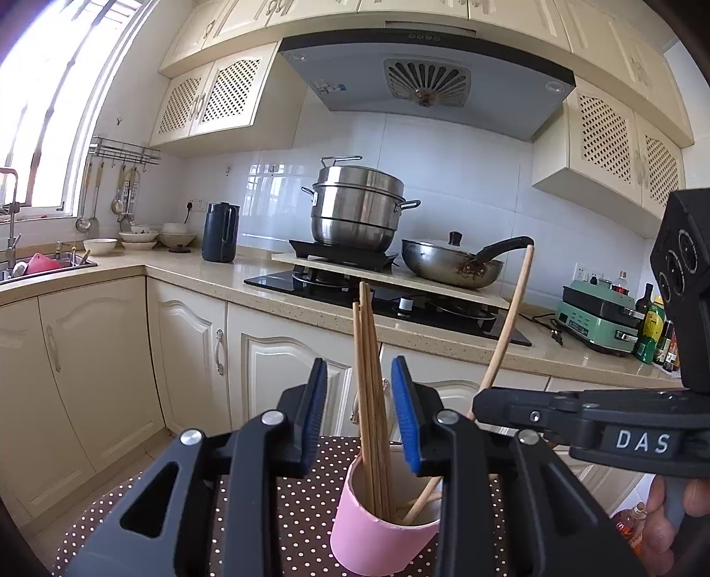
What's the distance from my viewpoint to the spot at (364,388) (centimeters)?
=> Approx. 19.0 cm
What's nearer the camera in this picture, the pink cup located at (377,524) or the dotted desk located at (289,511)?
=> The pink cup
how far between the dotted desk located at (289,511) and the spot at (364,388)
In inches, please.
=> Approx. 5.8 in
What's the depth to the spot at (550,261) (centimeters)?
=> Approx. 87.0 cm
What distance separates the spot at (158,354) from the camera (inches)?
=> Approx. 29.0 in
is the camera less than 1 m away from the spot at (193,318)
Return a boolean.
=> True
